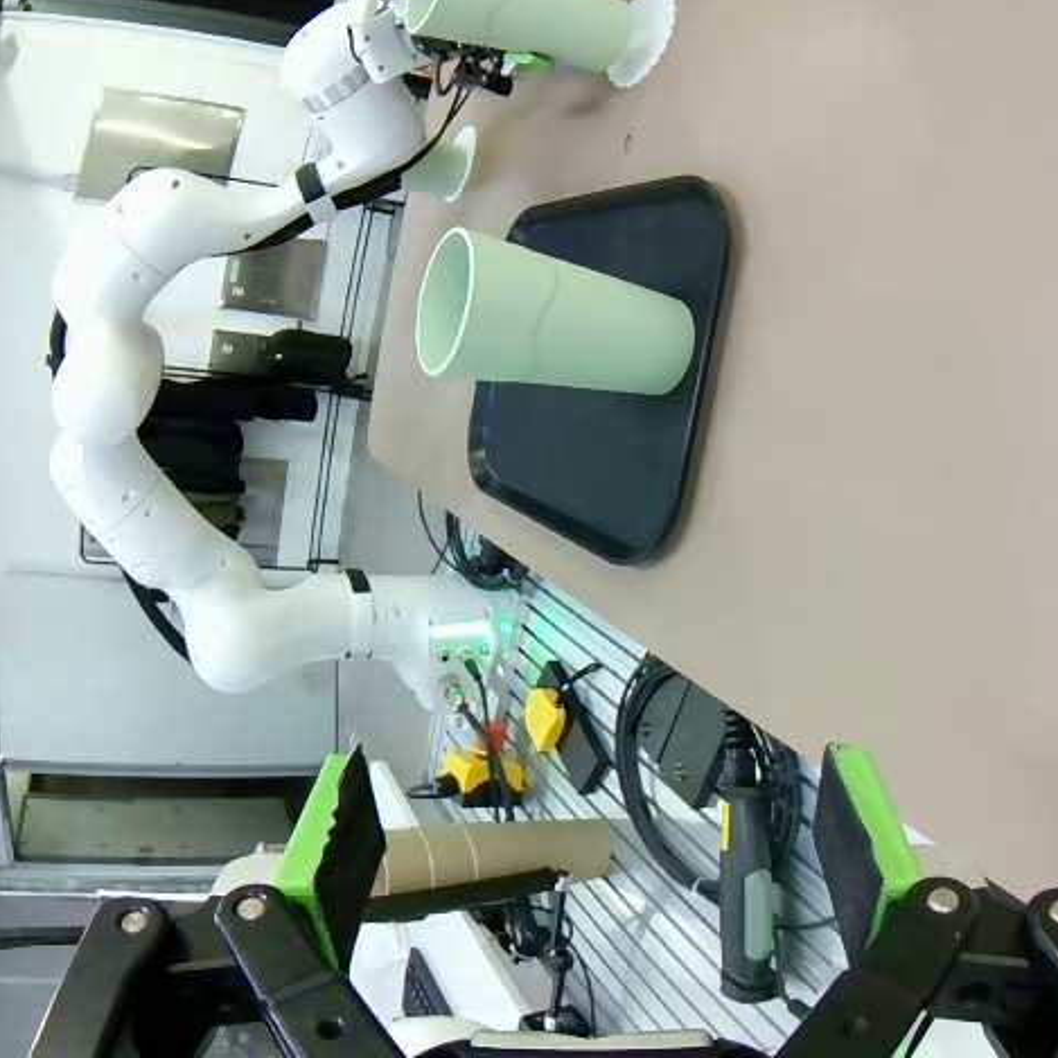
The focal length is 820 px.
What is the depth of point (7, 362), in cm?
335.5
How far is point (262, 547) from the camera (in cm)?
428.3
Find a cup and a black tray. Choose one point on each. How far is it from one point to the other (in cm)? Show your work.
Cup: at (506, 312), depth ≈ 43.0 cm
Black tray: at (585, 461), depth ≈ 61.9 cm
Difference in the image plane ≈ 7.7 cm
Depth difference = 61.9 - 43.0 = 18.9 cm
Straight-line distance = √(difference in the image plane² + depth difference²) = √(7.7² + 18.9²) = 20.4 cm
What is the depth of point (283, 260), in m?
3.95
